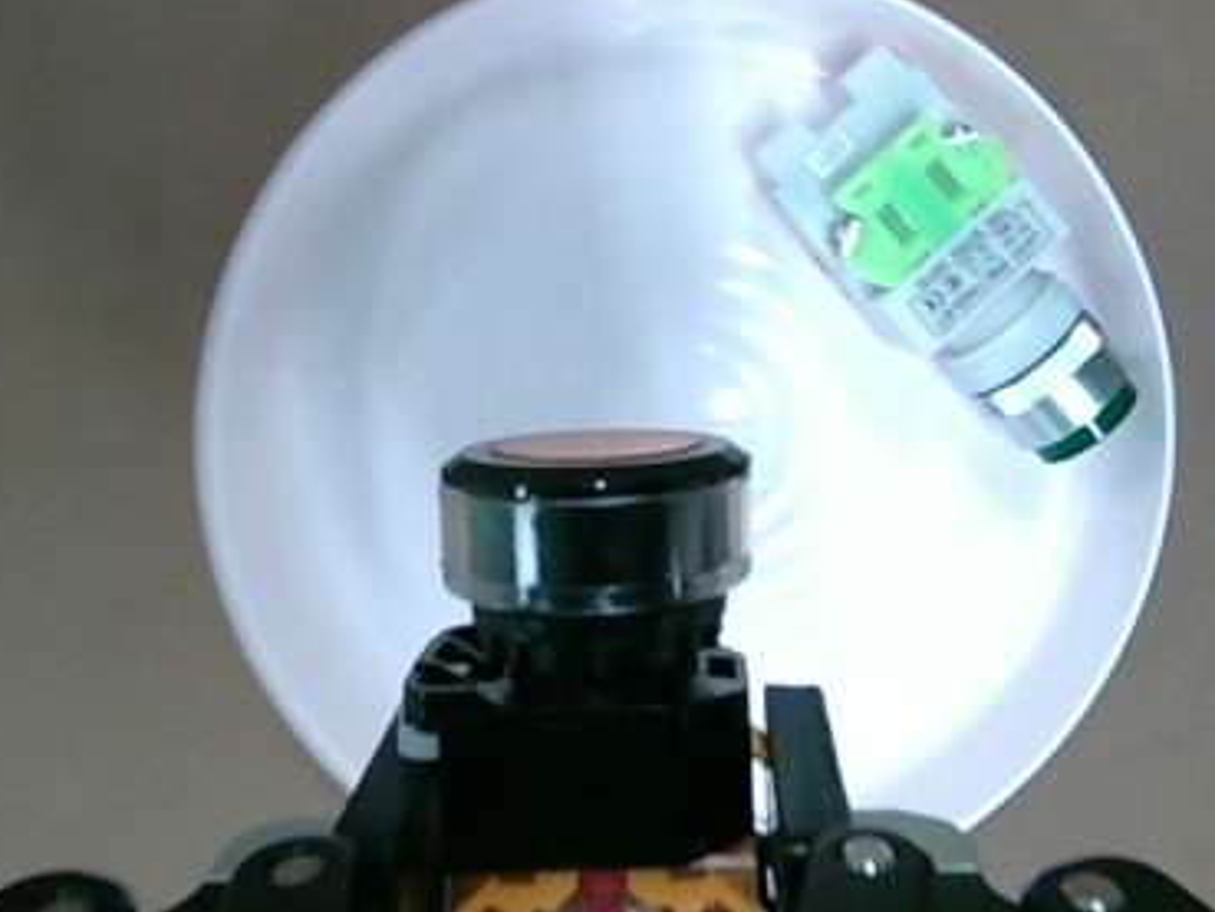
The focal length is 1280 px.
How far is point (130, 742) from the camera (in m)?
0.256
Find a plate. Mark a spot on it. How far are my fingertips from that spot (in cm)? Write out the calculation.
Where the fingertips would meet: pixel (612, 752), depth ≈ 16.4 cm
Plate: pixel (525, 232), depth ≈ 25.0 cm
Ahead = object depth - fingertip depth = 25.0 - 16.4 = 8.6 cm
Right of the fingertips ≈ -2.3 cm
Down from the fingertips ≈ -7.1 cm
Straight-line distance = sqrt(ahead^2 + right^2 + down^2) = sqrt(8.6^2 + (-2.3)^2 + (-7.1)^2) = 11.4 cm
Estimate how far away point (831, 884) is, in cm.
11.2
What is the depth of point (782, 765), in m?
0.136
